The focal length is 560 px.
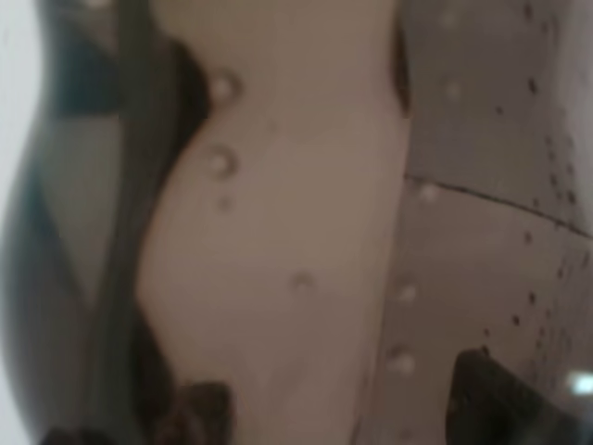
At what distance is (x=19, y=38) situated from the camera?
0.607ft

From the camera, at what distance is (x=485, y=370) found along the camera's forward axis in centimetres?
10.8

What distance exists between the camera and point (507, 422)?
0.090 metres

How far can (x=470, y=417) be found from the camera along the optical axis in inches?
4.13

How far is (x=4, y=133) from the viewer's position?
0.190 meters

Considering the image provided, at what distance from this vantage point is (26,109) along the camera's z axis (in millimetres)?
195

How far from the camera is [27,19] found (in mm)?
186

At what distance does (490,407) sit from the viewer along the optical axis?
95 mm
